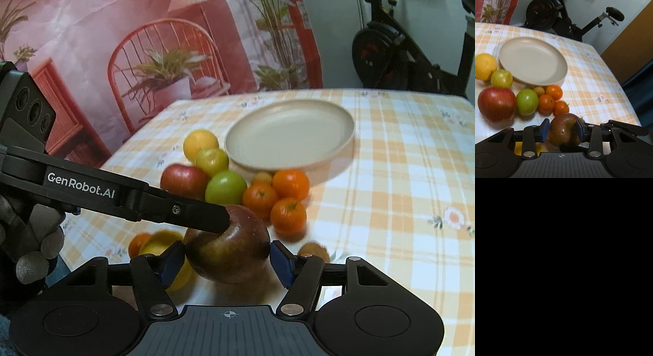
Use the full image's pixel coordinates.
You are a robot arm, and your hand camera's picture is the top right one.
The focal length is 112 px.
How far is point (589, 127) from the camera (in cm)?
11.1
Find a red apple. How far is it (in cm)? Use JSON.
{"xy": [497, 104], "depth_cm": 14.3}
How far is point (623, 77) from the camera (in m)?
0.853
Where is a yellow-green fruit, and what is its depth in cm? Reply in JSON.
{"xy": [501, 78], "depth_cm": 18.2}
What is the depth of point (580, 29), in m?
1.037
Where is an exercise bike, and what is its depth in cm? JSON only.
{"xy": [557, 15], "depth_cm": 105.2}
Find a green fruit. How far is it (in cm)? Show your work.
Position in the image: (527, 101)
Opposite edges: (526, 88), (529, 115)
Apparent size = sqrt((529 - 526)**2 + (115 - 88)**2) = 27 px
Physical size ~ 4.9 cm
Distance = focal length * physical size / apparent size = 112 * 4.9 / 27 = 20.3 cm
